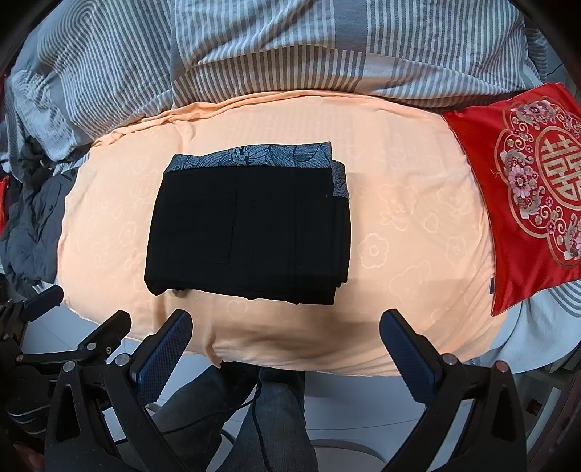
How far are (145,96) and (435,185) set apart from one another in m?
0.595

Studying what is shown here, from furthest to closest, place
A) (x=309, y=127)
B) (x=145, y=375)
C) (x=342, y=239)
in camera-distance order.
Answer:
1. (x=309, y=127)
2. (x=342, y=239)
3. (x=145, y=375)

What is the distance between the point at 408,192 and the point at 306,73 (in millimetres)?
272

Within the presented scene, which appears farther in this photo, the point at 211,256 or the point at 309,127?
the point at 309,127

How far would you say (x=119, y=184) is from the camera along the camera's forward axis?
38.0 cm

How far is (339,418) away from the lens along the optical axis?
0.752 meters

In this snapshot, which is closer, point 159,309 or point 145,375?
point 145,375

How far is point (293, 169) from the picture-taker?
9.99 inches

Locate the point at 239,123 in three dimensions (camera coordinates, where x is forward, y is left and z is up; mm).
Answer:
(376, 91, 231)

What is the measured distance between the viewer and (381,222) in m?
0.301

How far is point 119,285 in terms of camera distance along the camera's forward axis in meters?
0.358

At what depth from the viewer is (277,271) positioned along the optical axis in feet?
0.809

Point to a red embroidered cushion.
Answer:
[523, 196]

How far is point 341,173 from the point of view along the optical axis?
277 millimetres

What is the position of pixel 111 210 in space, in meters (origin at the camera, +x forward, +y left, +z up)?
(0.373, 0.379, 0.075)

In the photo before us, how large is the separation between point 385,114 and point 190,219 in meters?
0.381

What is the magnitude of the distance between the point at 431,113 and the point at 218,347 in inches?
22.95

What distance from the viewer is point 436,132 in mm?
322
